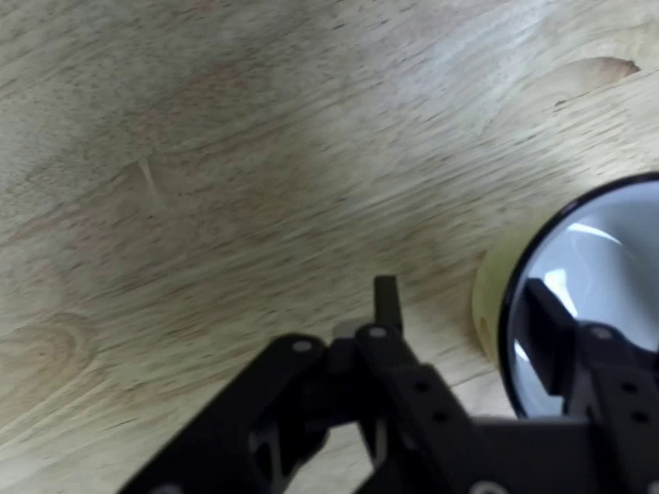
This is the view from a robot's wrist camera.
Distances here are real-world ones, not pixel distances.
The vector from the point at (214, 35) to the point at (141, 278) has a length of 0.12 m.
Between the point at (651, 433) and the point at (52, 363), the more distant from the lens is the point at (52, 363).
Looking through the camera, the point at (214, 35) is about 0.24 m away.
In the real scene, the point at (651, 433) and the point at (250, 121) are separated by 0.20 m, point to point.
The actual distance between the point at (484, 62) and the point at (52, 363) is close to 0.25 m.
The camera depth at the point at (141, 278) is 0.24 m.
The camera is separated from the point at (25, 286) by 0.25 m.
